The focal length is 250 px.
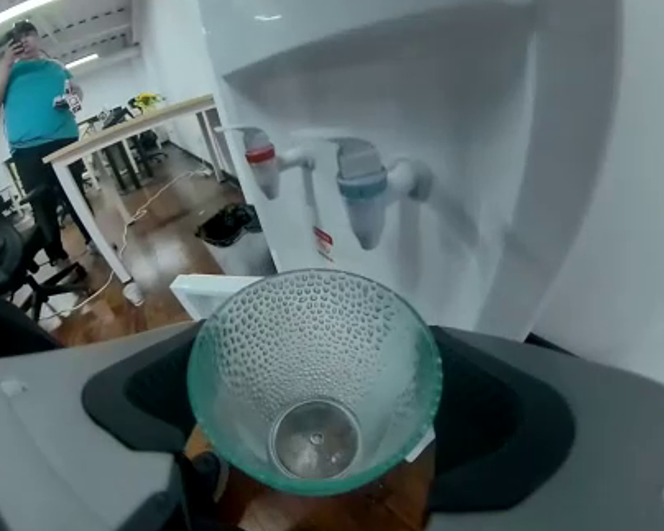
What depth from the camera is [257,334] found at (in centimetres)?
9.7

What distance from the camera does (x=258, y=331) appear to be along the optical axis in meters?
0.098

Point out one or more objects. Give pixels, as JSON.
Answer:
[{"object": "glass cup", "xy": [316, 372]}]

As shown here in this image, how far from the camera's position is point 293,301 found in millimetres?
99

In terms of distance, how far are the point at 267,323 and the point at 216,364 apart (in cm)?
2.5

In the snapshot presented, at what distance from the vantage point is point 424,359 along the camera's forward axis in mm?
82

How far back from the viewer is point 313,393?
10.4 centimetres

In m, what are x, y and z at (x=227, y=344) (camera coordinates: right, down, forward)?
(-0.039, 0.031, 0.091)

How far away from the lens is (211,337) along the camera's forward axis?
0.086m

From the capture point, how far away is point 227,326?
9.1cm

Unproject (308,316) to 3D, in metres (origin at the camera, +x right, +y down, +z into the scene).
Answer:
(-0.009, 0.021, 0.101)

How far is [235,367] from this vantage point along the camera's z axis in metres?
0.093
